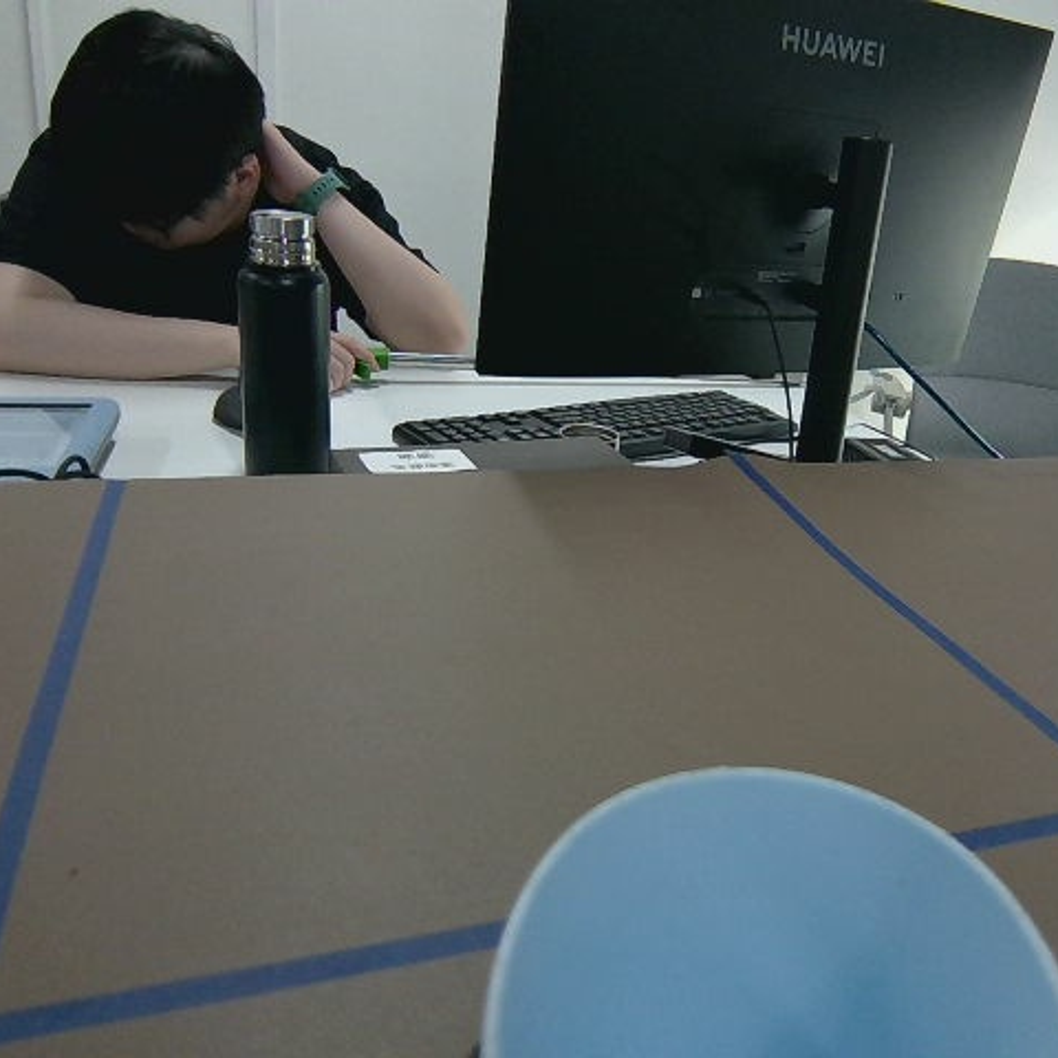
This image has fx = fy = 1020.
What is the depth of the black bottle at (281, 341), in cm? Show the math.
Actual size ≈ 6.8 cm
Edge pixels: (241, 341), (329, 341)
Size in pixels = 329 − 241 = 88 px
Depth = focal length × actual size / size in pixels = 1020 × 6.8 / 88 = 78.8 cm
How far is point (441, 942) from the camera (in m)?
0.302
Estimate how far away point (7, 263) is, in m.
1.105
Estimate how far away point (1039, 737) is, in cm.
44.7
